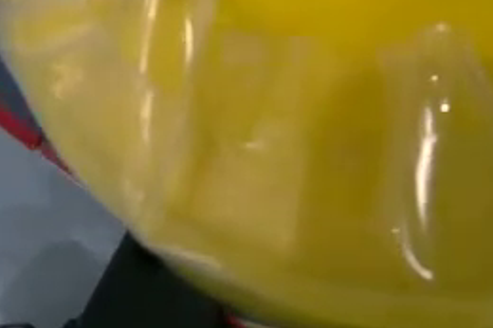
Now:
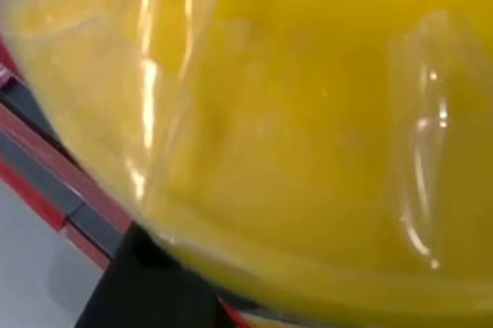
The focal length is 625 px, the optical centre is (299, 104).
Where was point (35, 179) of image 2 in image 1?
[6, 99]
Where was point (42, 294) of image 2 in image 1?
[19, 212]
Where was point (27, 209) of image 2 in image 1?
out of view
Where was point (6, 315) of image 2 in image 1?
out of view
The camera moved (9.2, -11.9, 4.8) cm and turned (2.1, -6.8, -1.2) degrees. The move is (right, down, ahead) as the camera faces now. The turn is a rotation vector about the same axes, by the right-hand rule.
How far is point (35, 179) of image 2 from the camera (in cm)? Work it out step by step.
In image 1: (6, 99)
Lens distortion: small
Corrected for the turn = (6, 99) rotated by (-2.1, 6.8, 1.2) degrees = (92, 117)
Parallax in y = 117 - 179 = -62 px
Pixels from centre = 117 - 104 = 13 px
Depth = (focal length × move down - pixels from centre × move ahead) / parallax = (625 × (-11.9) - 13 × 4.8) / (-62) = (-7437.5 - 62.4) / (-62) = -7499.9 / (-62) = 121.0 cm
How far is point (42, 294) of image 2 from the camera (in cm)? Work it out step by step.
In image 1: (19, 212)
Lens distortion: small
Corrected for the turn = (19, 212) rotated by (-2.1, 6.8, 1.2) degrees = (100, 225)
Parallax in y = 225 - 294 = -69 px
Pixels from centre = 225 - 104 = 121 px
Depth = (focal length × move down - pixels from centre × move ahead) / parallax = (625 × (-11.9) - 121 × 4.8) / (-69) = (-7437.5 - 580.8) / (-69) = -8018.3 / (-69) = 116.2 cm
